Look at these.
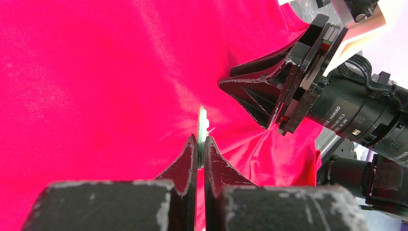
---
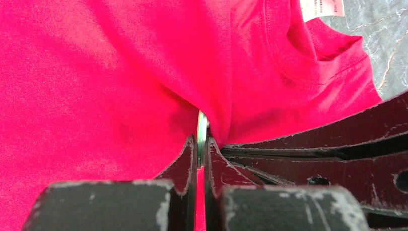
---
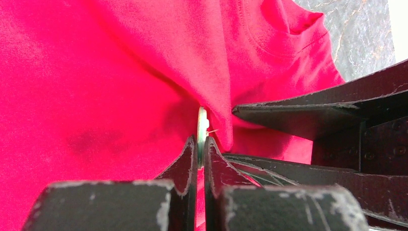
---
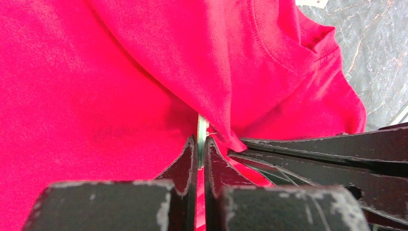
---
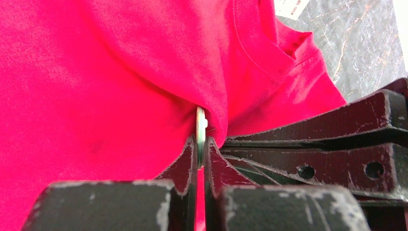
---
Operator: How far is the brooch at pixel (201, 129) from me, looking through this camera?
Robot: About 13.5 centimetres.
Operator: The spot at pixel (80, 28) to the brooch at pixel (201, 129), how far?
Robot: Close to 9.5 centimetres.
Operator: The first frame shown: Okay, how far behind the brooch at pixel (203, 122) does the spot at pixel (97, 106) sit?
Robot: by 5.9 centimetres
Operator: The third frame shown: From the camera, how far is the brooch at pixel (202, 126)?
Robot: 13.5 centimetres.
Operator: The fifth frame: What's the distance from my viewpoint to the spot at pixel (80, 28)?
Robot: It's 12.8 centimetres away.
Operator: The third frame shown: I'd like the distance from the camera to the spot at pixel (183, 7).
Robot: Estimated at 13.7 centimetres.
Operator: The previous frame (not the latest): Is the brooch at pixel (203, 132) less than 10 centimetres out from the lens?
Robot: no
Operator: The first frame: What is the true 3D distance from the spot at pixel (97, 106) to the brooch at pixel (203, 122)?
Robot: That's roughly 11.3 centimetres.
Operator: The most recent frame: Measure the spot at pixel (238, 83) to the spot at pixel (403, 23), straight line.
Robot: Around 43.4 centimetres.
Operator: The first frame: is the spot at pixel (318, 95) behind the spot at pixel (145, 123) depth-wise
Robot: no
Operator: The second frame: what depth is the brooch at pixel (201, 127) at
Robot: Depth: 13.6 centimetres.
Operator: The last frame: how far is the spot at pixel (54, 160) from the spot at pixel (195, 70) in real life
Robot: About 10.0 centimetres, straight-line.
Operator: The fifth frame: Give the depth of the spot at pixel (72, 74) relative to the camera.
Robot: Estimated at 12.6 centimetres.
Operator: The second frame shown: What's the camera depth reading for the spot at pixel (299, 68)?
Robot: The depth is 18.9 centimetres.
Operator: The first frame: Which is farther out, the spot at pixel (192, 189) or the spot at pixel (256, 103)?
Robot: That's the spot at pixel (256, 103).
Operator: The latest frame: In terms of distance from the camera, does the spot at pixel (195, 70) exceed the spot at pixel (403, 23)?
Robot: no
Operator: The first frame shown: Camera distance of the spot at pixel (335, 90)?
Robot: Somewhere near 17.7 centimetres.
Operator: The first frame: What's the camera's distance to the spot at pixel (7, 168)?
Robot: Roughly 16.0 centimetres.
